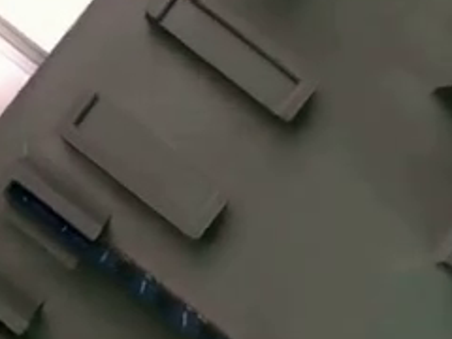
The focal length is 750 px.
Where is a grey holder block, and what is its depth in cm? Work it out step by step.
Position in the image: (219, 36)
Endpoints: (216, 71), (248, 27)
Apparent size = √((248 − 216)² + (71 − 27)²) = 54 px
True size ≈ 1.7 cm
Depth = focal length × true size / apparent size = 750 × 1.7 / 54 = 23.6 cm
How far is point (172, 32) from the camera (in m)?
0.239
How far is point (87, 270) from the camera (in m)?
0.245
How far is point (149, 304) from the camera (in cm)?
24.4
